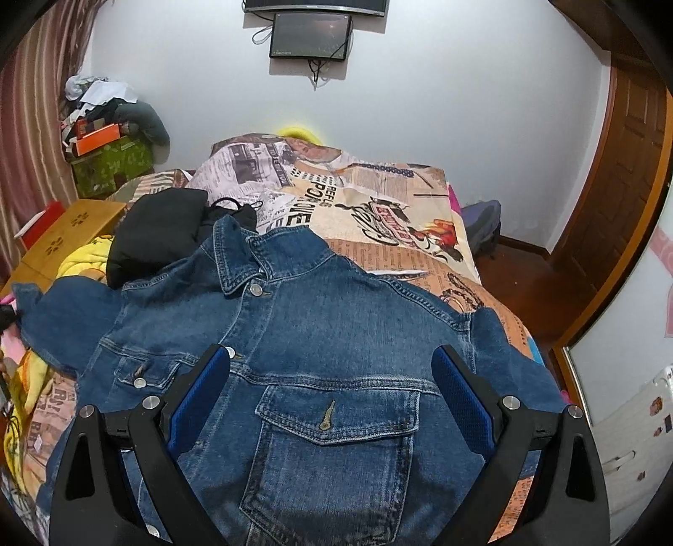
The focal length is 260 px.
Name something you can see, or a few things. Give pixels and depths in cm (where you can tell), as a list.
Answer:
- bed (379, 219)
- black garment (164, 235): 34.9 cm
- blue denim jacket (320, 336): 27.2 cm
- wooden lap table (63, 240)
- door (623, 177)

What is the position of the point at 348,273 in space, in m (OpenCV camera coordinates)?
(0.025, -0.005, 0.329)

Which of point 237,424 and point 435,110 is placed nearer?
point 237,424

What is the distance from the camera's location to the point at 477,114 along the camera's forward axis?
3.653 feet

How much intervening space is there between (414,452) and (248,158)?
70.8 cm

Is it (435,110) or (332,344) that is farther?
(435,110)

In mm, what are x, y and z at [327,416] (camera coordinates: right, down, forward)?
(-1, 111, 185)

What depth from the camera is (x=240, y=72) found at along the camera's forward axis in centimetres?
104.9

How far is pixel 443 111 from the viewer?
1147mm

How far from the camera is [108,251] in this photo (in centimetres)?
38.8

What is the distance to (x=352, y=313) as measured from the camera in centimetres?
29.8

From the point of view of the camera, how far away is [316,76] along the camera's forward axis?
3.554 feet

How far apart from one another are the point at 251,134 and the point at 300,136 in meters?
0.71

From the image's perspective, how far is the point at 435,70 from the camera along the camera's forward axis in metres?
0.98

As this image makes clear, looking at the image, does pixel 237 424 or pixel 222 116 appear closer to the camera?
pixel 237 424

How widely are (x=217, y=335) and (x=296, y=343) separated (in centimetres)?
9.4

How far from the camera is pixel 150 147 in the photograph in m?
1.29

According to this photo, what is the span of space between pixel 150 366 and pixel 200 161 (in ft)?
5.28
